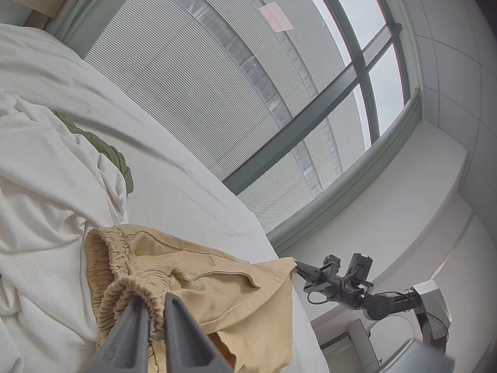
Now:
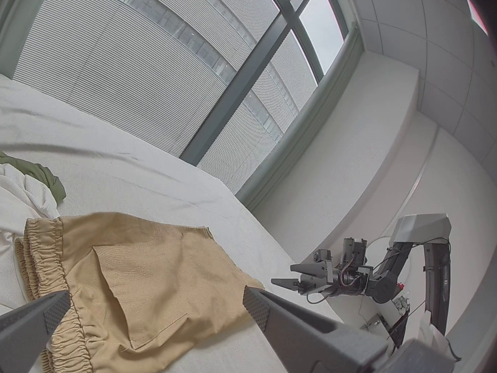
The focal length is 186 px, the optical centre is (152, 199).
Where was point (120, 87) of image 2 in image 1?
[184, 98]
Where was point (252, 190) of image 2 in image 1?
[283, 235]
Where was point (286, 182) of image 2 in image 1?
[318, 235]
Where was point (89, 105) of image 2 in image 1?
[151, 106]
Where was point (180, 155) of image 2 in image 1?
[223, 181]
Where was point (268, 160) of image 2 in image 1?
[307, 209]
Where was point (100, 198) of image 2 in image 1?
[161, 204]
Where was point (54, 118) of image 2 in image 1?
[121, 107]
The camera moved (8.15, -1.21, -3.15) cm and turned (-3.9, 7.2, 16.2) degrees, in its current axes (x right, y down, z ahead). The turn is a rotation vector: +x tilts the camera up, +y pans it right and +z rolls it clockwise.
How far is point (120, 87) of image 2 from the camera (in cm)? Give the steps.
Same point in image 1: (184, 98)
Lens distortion: too large to triangulate
Depth ≈ 104.6 cm
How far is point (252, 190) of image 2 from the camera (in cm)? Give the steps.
Same point in image 1: (283, 235)
Lens distortion: too large to triangulate
Depth ≈ 168.6 cm
